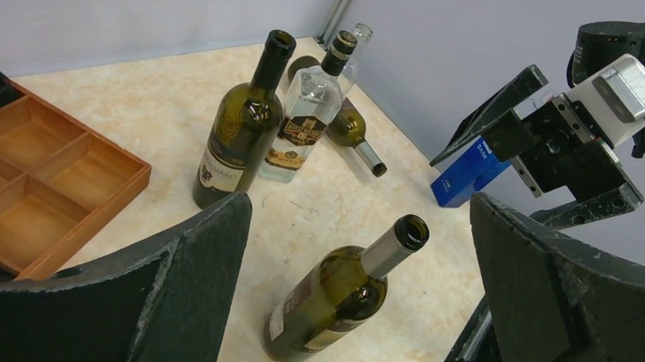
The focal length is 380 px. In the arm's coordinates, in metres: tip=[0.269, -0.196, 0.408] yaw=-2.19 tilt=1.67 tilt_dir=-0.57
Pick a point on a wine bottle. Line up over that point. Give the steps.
Wine bottle: at (337, 296)
Going straight down, the gripper lands: below the image
Gap right in the image ≈ 0.080 m
Gap up in the image ≈ 0.067 m
Image right, in the arm's axes = (cos(yaw), sin(yaw)) = (cos(-2.19), sin(-2.19)) = (-0.580, -0.814)
Image up, in the arm's axes = (-sin(yaw), cos(yaw)) = (0.814, -0.580)
Move = gap right × image right + gap up × image up = 0.080 × (-0.580, -0.814) + 0.067 × (0.814, -0.580) = (0.008, -0.104) m
Goal = tip + move = (0.269, -0.196) + (0.008, -0.104) = (0.277, -0.300) m
Length of the move = √(0.008² + (-0.104)²) = 0.104 m
Lined up to begin with (within 0.02 m)? 0.104 ≥ 0.02, so no
